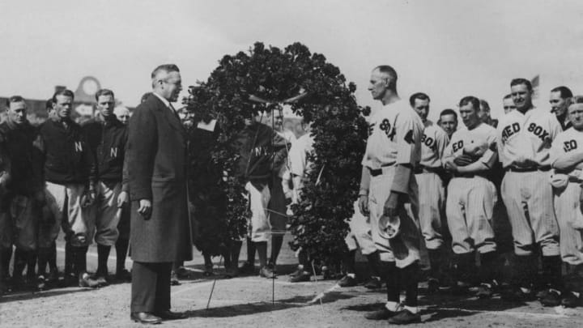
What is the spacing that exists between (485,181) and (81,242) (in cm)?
523

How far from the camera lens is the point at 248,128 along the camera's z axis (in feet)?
26.1

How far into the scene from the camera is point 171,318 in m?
5.91

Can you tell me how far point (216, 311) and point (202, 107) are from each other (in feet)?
8.35

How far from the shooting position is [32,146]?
775cm

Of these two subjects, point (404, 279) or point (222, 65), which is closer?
point (404, 279)

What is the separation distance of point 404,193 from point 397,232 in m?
0.37

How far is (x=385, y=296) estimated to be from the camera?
7363 mm

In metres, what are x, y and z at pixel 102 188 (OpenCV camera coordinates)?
(-2.58, 0.33, 8.35)

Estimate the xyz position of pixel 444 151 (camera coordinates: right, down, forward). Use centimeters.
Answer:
(201, -16, 805)

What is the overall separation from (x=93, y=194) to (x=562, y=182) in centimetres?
579

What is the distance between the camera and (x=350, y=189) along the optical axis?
775 centimetres

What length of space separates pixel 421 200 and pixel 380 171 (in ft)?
6.83

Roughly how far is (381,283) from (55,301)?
13.2 ft

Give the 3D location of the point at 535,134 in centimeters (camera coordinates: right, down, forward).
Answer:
(281, -35, 704)

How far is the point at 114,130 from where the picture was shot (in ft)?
27.7

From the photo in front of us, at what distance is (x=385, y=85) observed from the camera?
6.11 meters

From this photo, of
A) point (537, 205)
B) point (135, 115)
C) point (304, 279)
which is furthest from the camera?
point (304, 279)

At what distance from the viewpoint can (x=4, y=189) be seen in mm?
7285

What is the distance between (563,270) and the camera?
8.92 meters

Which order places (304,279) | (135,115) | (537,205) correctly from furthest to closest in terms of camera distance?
1. (304,279)
2. (537,205)
3. (135,115)

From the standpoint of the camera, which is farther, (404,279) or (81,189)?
(81,189)

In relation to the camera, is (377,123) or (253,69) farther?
(253,69)
